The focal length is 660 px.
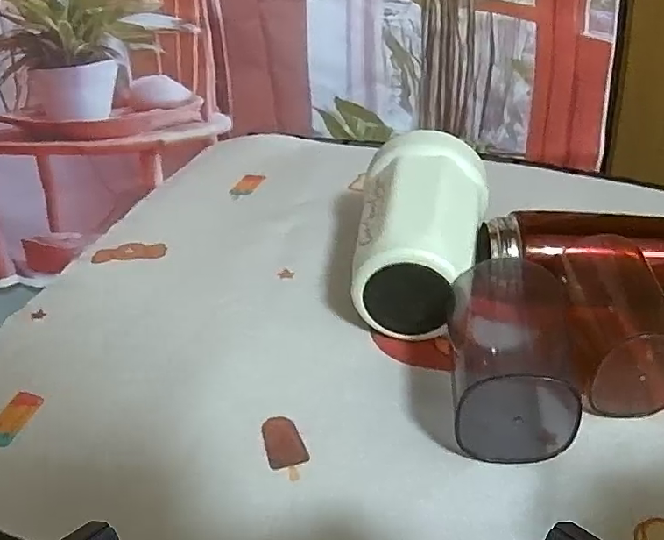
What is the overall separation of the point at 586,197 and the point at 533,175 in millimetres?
60

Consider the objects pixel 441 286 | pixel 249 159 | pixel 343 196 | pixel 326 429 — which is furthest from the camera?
pixel 249 159

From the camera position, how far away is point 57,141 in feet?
2.925

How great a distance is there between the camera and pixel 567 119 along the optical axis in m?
0.802

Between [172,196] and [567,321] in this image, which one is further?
[172,196]

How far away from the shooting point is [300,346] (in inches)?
15.67

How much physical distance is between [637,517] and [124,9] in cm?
80.2

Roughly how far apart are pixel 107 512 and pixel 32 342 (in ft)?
0.535

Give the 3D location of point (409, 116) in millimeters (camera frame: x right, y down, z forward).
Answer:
(99, -202, 835)

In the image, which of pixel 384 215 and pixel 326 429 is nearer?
pixel 326 429

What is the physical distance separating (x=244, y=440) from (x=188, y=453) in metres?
0.030

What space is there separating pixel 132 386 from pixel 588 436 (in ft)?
0.859

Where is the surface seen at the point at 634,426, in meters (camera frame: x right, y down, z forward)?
(0.170, 0.082, 0.332)

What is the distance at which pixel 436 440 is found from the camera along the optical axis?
1.082 feet

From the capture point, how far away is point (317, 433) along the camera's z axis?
13.27 inches

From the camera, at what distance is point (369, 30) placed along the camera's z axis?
780 mm

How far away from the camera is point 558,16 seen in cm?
73.4

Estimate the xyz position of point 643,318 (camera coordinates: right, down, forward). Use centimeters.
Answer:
(16.8, 2.2, 32.7)

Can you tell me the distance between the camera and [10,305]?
3.520 feet

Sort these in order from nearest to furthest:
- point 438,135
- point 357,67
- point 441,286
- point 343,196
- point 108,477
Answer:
point 108,477, point 441,286, point 438,135, point 343,196, point 357,67

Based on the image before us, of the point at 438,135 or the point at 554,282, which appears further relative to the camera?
the point at 438,135

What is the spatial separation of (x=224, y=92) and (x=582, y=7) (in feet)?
1.541

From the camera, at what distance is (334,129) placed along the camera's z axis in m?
0.859
